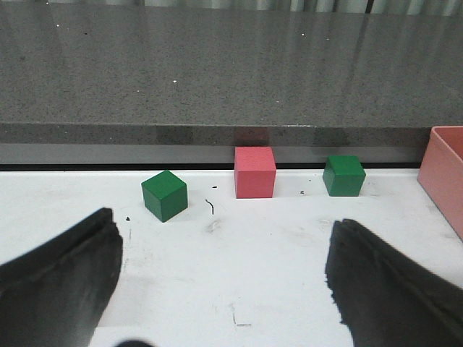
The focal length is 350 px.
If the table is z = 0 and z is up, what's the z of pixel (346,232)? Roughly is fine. It's 327 mm up.
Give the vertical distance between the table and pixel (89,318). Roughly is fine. Its height is 313 mm.
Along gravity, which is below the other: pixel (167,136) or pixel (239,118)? It's pixel (167,136).
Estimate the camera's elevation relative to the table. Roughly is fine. The camera is at 404 mm.
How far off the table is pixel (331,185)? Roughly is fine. Its height is 23 mm.
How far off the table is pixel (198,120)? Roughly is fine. It's 95 mm up.
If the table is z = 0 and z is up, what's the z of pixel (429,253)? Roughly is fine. It's 0 mm up.
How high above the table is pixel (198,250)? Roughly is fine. It's 0 mm up.
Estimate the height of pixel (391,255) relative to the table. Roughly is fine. Its height is 334 mm.
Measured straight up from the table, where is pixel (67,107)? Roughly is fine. It's 96 mm up.
